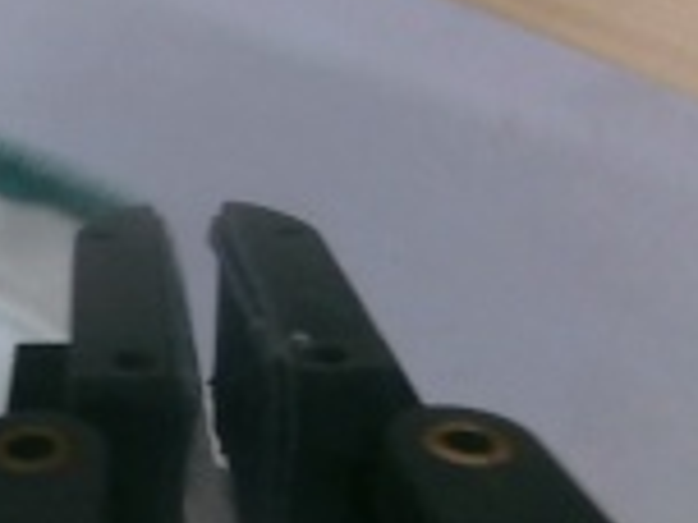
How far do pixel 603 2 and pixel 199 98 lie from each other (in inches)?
5.42

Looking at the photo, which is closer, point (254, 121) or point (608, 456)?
point (608, 456)

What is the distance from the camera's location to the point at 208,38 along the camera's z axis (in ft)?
1.028

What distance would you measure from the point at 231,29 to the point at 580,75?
0.345 ft

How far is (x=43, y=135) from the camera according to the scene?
29.3 centimetres

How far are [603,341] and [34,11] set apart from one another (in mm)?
196

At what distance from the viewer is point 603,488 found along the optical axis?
273 mm

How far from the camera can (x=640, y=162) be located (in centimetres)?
31.2

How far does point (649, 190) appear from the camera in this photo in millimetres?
309

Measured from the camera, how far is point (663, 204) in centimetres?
30.8

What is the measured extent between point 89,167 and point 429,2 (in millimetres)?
120

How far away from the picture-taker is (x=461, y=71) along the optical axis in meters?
0.318

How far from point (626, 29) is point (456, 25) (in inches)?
2.26

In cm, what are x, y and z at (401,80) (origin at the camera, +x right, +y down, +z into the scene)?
(1.4, -5.5, 31.5)

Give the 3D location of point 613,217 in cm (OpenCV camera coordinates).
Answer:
(7.0, -1.3, 30.4)

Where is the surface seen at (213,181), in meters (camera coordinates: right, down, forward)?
(-0.040, -0.024, 0.294)

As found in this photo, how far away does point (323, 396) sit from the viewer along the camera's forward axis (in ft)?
0.257

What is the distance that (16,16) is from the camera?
0.309 m

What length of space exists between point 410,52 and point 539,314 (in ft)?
0.293
